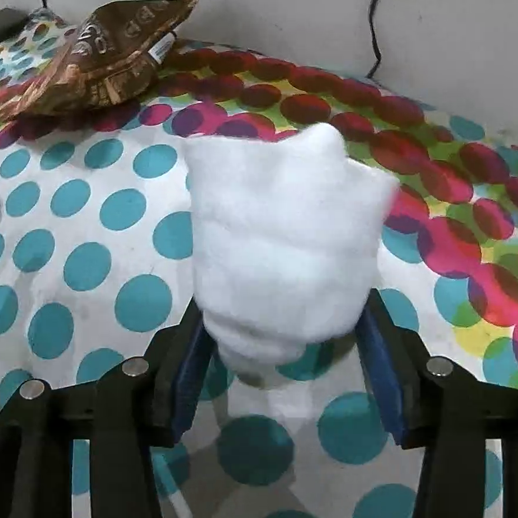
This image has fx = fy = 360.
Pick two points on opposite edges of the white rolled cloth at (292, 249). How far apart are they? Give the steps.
Physical span ~ 5.4 cm
Endpoints: (191, 258), (380, 242)
Apparent span = sqrt((380 - 191)**2 + (258 - 242)**2) = 190 px
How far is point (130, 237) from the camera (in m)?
0.150
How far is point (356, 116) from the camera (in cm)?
20.4
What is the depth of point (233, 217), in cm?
9.1
